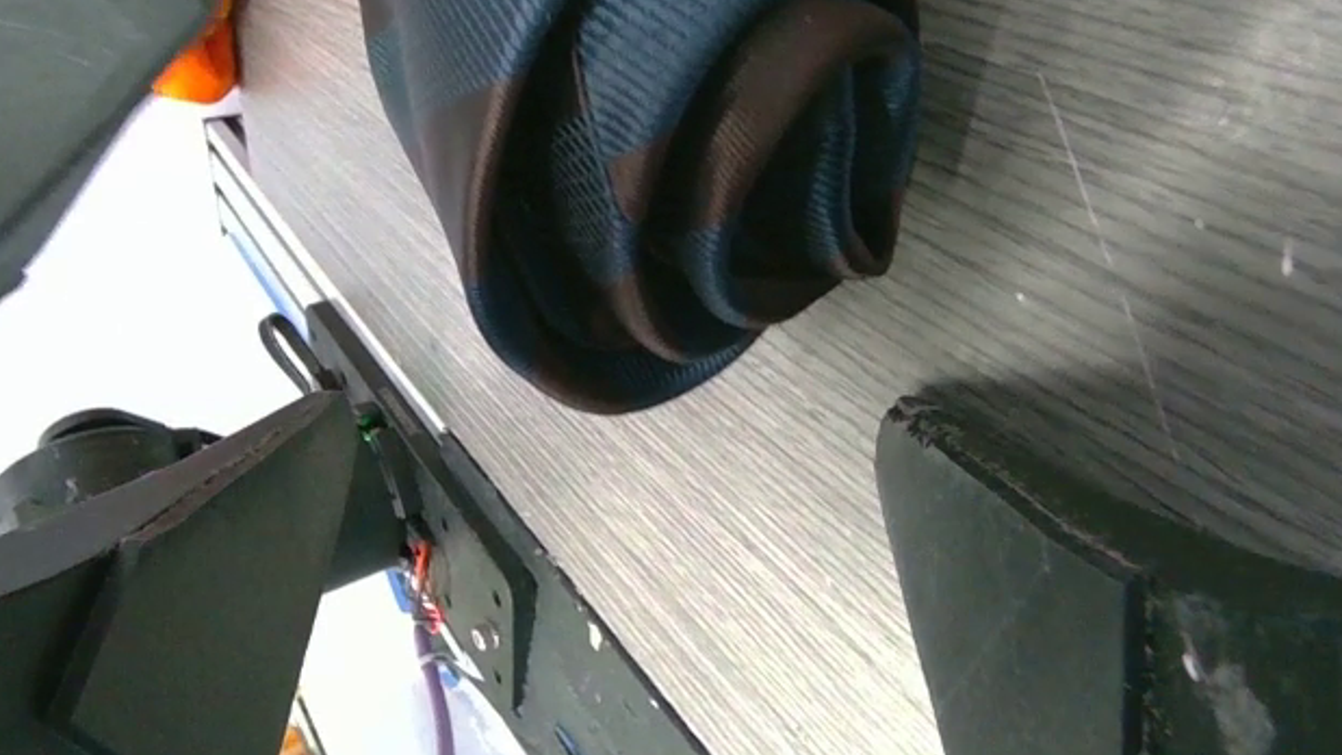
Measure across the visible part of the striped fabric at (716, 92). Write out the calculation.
Real span ~ 6.8 cm
Endpoints: (380, 92), (915, 92)
Apparent span = 915 - 380 = 535 px
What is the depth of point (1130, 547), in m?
0.085
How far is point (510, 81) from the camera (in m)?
0.095
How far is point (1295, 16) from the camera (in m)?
0.091
